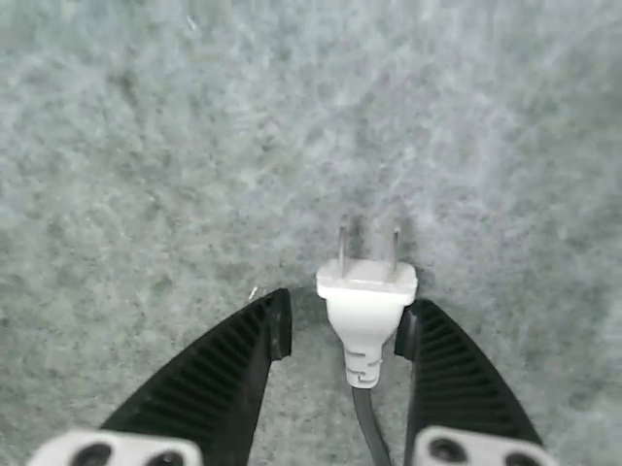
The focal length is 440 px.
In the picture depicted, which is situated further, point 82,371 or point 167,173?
point 82,371

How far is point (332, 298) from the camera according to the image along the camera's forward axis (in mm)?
110

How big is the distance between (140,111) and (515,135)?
8.5 cm

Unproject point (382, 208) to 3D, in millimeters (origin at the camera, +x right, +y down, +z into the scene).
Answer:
(15, -6, 109)

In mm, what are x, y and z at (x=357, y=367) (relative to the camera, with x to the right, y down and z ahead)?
(10, 38, 125)

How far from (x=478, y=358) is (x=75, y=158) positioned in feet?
0.351

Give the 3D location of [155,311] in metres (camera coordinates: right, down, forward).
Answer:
(-0.048, 0.023, 0.128)

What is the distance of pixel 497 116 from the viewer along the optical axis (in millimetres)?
96

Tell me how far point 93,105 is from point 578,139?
4.34 inches

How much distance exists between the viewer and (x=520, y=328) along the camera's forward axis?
0.122 meters

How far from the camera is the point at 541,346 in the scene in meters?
0.124

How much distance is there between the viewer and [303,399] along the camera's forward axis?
141 millimetres

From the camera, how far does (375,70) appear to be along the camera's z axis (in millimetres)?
94

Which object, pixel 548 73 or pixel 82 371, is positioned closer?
pixel 548 73

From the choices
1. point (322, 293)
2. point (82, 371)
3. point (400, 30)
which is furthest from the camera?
point (82, 371)

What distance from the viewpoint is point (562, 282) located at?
0.374 ft

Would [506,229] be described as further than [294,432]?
No

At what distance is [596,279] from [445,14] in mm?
76

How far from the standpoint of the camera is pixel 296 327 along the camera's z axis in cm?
12.8

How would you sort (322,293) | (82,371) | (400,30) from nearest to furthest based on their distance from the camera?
(400,30), (322,293), (82,371)

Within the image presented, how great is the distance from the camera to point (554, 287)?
11.5 centimetres

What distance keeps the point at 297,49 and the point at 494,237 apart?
65mm

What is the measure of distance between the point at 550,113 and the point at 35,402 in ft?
0.564
